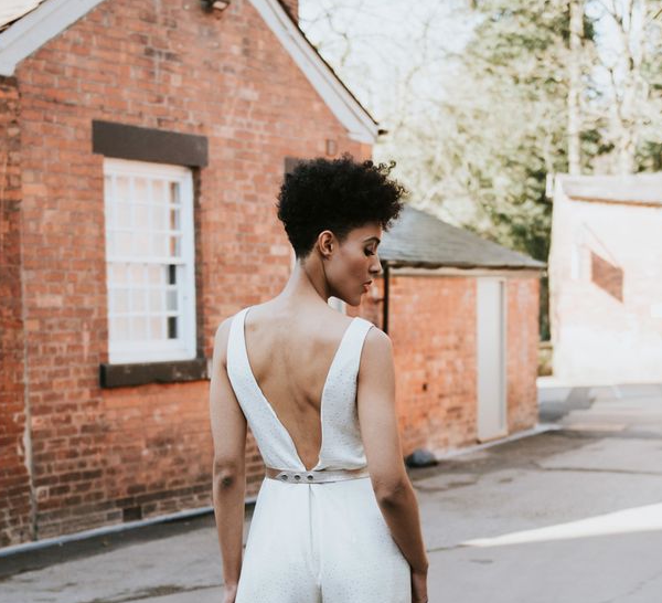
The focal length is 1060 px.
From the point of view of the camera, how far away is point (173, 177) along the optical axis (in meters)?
10.1

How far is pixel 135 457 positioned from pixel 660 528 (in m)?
4.57

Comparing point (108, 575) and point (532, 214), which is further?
point (532, 214)

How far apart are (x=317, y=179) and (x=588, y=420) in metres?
16.0

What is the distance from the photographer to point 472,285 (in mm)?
15256

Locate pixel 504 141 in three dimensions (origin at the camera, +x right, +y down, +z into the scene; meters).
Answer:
(5.17, -4.74, 31.77)

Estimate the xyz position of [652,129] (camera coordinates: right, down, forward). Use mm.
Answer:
(9485, -5060, 31602)

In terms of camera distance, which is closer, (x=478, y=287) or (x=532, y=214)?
(x=478, y=287)

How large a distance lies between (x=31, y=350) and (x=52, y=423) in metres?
0.64

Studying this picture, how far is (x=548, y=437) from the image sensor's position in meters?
16.0

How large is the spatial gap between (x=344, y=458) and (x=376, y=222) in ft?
2.15

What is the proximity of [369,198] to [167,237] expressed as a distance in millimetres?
7367

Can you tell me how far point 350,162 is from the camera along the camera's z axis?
2.94 m

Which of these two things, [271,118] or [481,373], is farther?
[481,373]

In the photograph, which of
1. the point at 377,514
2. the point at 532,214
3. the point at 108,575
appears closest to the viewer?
the point at 377,514

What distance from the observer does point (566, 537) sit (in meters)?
8.65

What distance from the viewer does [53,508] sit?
8.72 m

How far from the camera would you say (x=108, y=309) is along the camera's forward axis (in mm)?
9371

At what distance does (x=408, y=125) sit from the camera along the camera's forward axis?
100 ft

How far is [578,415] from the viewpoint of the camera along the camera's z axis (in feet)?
62.3

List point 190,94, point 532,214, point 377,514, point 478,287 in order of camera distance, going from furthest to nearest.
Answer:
point 532,214 > point 478,287 > point 190,94 > point 377,514

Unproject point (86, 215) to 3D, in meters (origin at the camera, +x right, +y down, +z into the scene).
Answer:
(-2.09, -0.73, 9.06)

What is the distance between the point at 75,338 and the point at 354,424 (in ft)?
21.6
